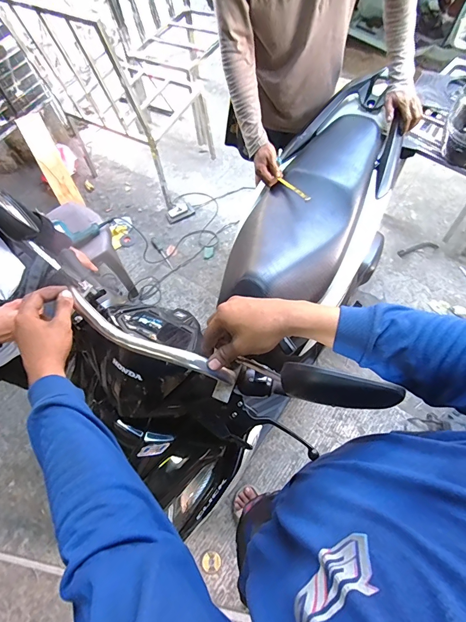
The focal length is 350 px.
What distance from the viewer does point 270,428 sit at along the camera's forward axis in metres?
1.529

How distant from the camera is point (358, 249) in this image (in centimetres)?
113.3

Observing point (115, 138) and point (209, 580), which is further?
point (115, 138)

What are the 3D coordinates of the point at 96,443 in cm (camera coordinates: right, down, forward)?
(-16.6, 16.0, 42.9)

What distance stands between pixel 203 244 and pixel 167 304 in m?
0.424

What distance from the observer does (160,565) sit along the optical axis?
1.059 ft

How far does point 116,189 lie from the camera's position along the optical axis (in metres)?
2.281

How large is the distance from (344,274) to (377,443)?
84.3 cm

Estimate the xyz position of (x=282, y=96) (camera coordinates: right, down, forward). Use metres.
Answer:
(0.159, -0.688, 1.134)

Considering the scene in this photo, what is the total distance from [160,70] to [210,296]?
5.032 ft

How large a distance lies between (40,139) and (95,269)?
130.6 centimetres

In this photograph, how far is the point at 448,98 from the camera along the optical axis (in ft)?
5.355

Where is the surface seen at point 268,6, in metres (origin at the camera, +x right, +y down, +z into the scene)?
(0.092, -0.798, 0.925)

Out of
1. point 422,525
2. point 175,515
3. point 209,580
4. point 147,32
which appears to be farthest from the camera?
point 147,32

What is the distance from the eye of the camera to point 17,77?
1.895 m

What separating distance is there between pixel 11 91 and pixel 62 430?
2.105 meters

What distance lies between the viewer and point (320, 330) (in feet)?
1.362

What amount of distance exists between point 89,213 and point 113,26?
1235 mm

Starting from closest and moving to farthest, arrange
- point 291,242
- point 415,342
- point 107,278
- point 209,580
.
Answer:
point 415,342, point 291,242, point 209,580, point 107,278

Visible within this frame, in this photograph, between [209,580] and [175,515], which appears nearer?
[175,515]

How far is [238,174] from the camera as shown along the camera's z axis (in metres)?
2.217

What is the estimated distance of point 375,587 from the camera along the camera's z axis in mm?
208

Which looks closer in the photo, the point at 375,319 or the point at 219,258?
the point at 375,319
